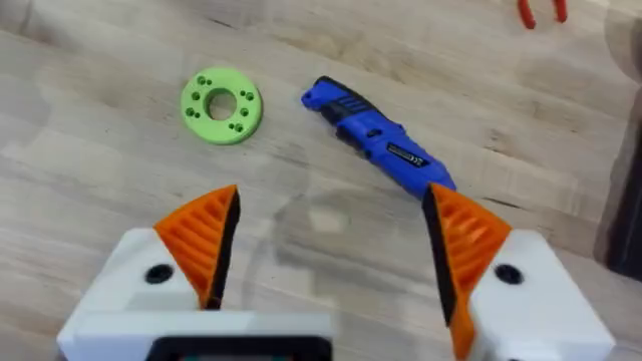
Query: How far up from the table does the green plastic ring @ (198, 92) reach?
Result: Approx. 2.2 cm.
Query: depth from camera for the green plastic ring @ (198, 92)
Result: Approx. 41.4 cm.
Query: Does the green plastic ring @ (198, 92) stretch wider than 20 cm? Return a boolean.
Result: False
